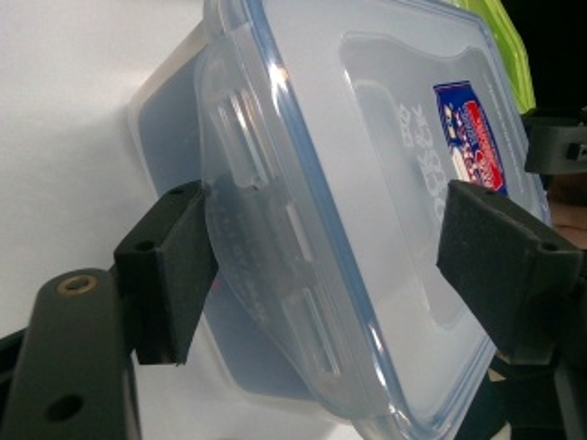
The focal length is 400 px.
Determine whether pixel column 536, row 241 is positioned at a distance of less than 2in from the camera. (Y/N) N.
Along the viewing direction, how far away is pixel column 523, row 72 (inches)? 14.4in.
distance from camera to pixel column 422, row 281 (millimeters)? 90mm.
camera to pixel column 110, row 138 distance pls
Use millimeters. 123mm.
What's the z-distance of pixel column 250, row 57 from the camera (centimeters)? 6.9cm.
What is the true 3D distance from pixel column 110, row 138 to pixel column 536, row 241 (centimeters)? 11.6cm.
